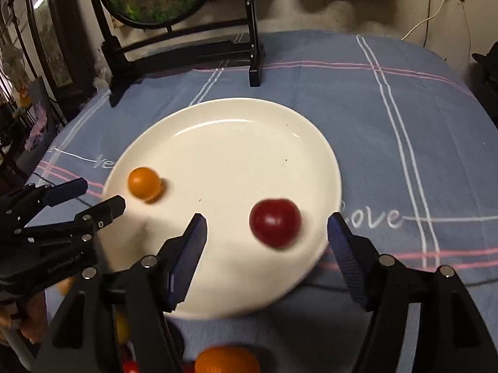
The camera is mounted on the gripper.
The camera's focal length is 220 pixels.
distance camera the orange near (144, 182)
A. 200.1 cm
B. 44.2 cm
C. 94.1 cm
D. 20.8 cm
D
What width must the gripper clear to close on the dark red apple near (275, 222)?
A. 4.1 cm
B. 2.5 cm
A
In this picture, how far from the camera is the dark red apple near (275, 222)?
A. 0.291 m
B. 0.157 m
B
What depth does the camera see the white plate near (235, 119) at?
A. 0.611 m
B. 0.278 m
B
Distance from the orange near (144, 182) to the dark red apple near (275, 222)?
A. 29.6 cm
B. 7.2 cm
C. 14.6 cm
C
